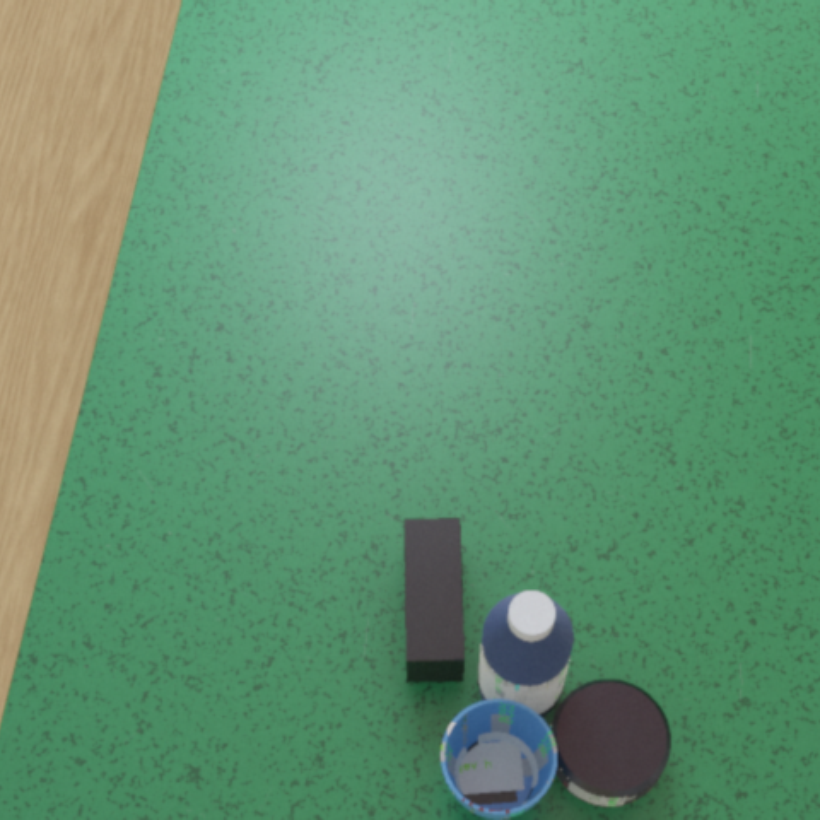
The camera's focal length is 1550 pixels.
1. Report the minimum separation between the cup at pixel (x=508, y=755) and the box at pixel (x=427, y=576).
About 1.5 inches.
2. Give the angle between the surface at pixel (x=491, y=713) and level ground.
About 82 degrees.
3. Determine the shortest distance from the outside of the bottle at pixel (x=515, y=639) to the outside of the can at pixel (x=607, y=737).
About 0.2 inches.
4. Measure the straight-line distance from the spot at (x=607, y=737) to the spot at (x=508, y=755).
About 2.9 inches.
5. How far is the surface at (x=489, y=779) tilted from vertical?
About 90 degrees.
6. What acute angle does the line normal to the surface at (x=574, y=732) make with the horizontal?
About 90 degrees.
